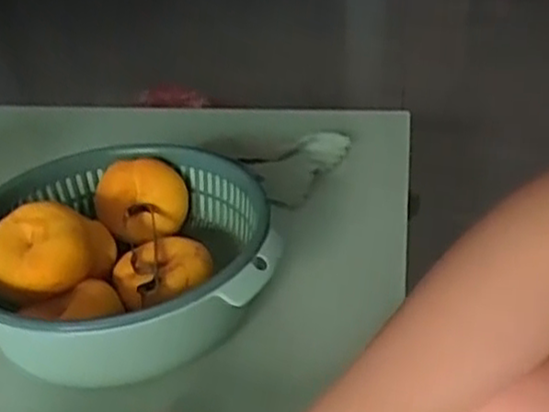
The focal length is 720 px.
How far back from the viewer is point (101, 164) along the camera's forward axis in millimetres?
631

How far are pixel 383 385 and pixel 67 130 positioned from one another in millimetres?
680

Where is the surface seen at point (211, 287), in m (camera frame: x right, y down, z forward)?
(-0.041, 0.053, 0.475)

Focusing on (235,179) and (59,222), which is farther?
(235,179)

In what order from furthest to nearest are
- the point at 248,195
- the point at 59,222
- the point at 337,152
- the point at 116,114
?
the point at 116,114
the point at 337,152
the point at 248,195
the point at 59,222

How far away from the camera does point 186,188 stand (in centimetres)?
62.7

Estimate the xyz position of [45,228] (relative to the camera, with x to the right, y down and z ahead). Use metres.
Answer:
(-0.164, 0.016, 0.522)

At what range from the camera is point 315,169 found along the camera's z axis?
2.371 feet

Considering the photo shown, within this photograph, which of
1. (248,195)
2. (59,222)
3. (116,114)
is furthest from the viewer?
(116,114)

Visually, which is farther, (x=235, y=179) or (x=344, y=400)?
(x=235, y=179)

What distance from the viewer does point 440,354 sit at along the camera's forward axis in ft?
1.132

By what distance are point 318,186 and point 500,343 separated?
37.3 cm

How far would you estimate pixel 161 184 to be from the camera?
610 mm

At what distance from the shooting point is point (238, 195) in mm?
596

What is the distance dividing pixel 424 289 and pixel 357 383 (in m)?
0.056

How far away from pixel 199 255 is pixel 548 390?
28.2 cm

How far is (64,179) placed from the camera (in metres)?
0.629

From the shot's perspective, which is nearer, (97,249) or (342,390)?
(342,390)

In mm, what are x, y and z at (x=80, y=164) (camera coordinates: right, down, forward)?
(-167, -36, 628)

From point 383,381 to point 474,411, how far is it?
48mm

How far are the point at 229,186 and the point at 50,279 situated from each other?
0.169 meters

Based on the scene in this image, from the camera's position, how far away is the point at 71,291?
0.519 meters

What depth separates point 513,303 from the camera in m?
0.346
